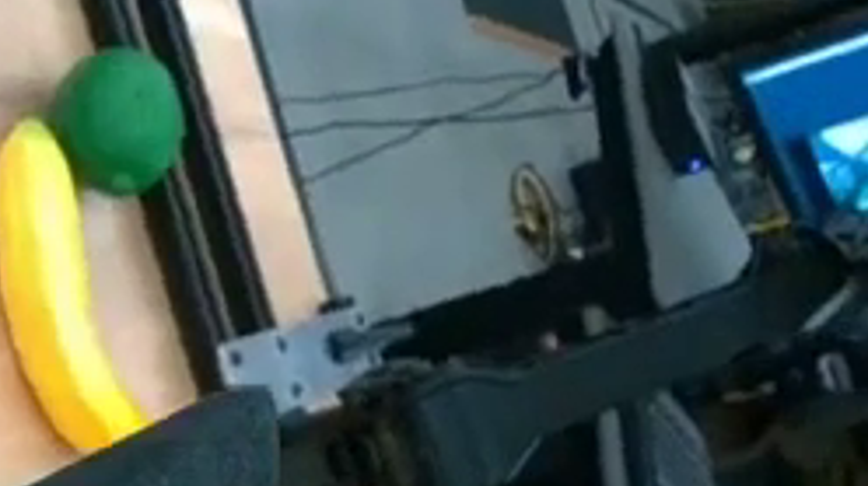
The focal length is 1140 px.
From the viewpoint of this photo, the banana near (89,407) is 0.535 m away.
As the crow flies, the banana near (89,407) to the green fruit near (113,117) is 0.150 m.
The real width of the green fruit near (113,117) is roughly 0.065 m.
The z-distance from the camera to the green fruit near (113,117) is 0.580 m.
